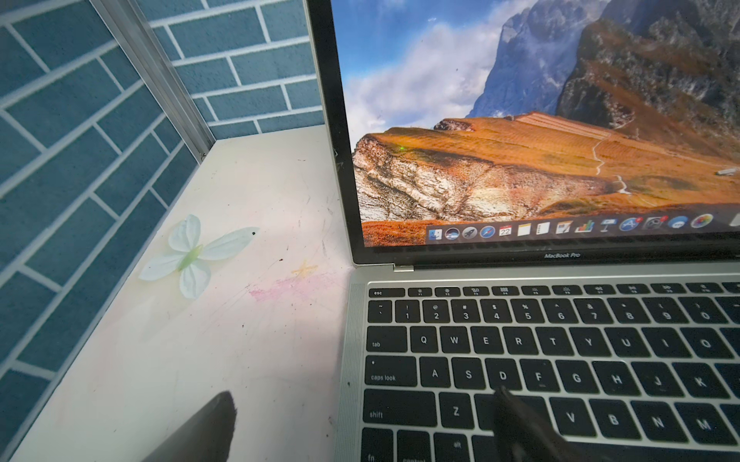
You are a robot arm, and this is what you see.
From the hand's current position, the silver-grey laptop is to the right.
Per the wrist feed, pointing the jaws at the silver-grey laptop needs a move up.
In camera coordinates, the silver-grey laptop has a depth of 13.1 cm.
